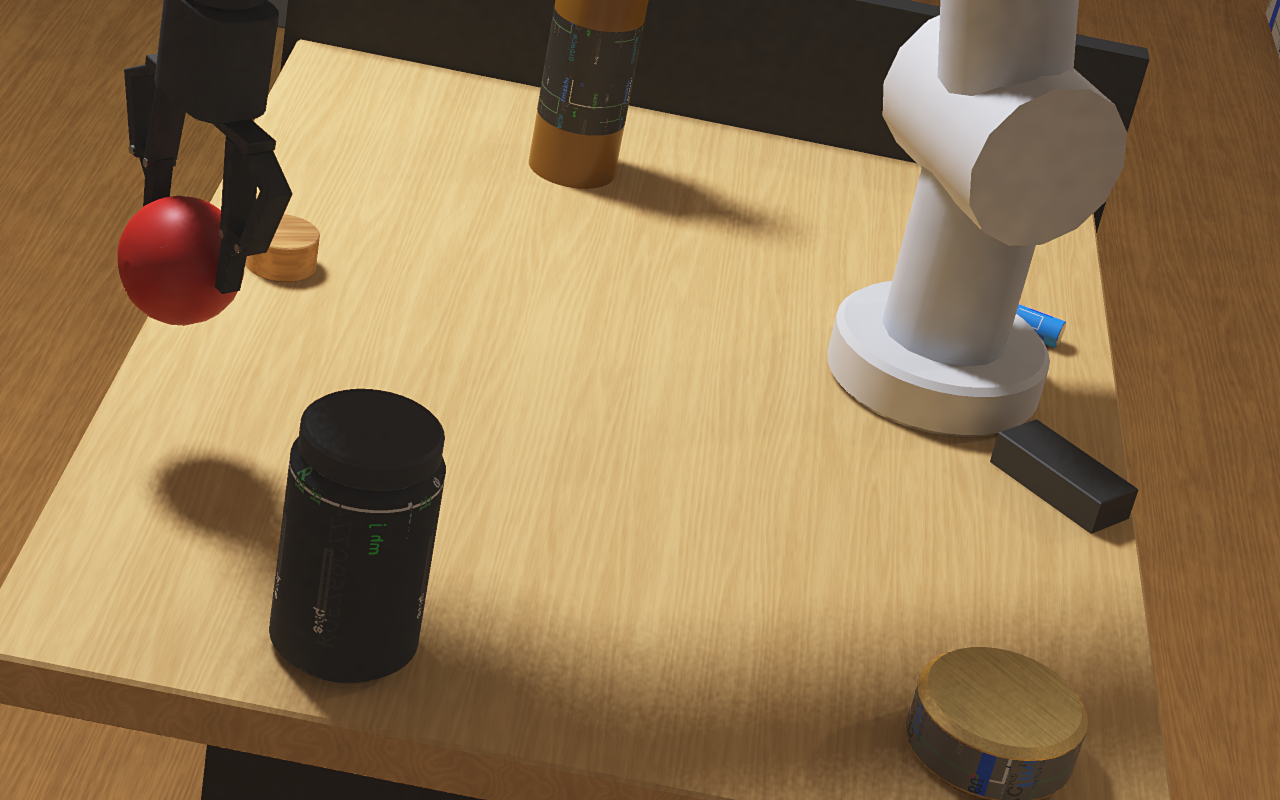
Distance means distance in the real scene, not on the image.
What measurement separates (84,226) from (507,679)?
200.3cm

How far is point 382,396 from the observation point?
3.913 feet

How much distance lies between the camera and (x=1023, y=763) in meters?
1.204

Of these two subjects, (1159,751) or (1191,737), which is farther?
(1191,737)

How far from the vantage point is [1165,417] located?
317.4 cm

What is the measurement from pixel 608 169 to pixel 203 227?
46.7 centimetres

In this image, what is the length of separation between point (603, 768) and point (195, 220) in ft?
1.146

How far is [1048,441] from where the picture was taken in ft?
4.842

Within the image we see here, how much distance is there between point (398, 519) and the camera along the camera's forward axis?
3.803 feet

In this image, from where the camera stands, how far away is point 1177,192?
12.323 ft

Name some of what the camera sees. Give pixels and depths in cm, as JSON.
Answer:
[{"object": "cylinder", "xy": [288, 252], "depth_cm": 151.1}, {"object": "box", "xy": [1064, 476], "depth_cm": 144.6}]

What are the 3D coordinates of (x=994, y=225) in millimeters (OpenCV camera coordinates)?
(201, -99, 1433)

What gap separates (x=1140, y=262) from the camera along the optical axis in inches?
139.17

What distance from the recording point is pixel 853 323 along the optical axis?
1.529 metres

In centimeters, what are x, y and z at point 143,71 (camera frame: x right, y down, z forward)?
(-25.4, -16.8, 129.3)

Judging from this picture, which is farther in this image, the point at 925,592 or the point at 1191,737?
the point at 1191,737

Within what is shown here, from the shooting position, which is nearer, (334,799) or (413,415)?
(413,415)

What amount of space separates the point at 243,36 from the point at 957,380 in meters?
0.495
